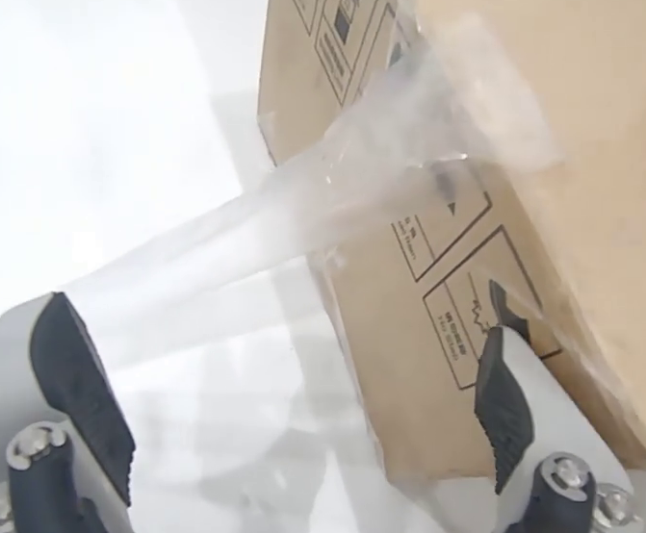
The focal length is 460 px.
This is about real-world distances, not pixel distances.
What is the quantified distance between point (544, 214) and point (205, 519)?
188 millimetres

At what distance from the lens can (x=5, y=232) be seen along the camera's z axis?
0.790ft

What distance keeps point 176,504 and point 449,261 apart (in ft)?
0.537

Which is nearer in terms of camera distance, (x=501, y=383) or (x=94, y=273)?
(x=501, y=383)

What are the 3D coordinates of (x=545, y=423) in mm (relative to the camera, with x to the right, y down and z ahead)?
(43, 31, 89)

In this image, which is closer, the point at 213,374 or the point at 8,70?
the point at 213,374

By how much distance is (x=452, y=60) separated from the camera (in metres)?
0.117

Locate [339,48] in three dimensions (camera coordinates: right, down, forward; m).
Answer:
(0.006, -0.080, 0.177)

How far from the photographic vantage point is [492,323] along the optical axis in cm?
12.6

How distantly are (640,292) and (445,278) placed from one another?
0.053 meters

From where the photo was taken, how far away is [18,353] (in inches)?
3.12

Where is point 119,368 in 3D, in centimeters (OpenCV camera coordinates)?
(-10.2, 5.1, 22.1)

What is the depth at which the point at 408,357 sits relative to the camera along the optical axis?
0.578 ft

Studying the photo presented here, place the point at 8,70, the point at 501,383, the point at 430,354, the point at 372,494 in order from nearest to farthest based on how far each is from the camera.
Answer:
the point at 501,383
the point at 430,354
the point at 372,494
the point at 8,70

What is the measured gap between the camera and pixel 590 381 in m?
0.098

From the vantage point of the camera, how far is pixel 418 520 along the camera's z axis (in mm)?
217

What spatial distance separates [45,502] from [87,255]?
8.11 inches

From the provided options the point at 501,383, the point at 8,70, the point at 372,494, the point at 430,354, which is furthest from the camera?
the point at 8,70

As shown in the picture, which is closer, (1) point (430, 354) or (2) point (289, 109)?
(1) point (430, 354)

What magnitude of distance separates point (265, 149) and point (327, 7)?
0.130 meters

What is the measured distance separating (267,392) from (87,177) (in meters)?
0.164

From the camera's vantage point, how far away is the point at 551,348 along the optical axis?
4.12 inches

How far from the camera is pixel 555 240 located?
4.11 inches
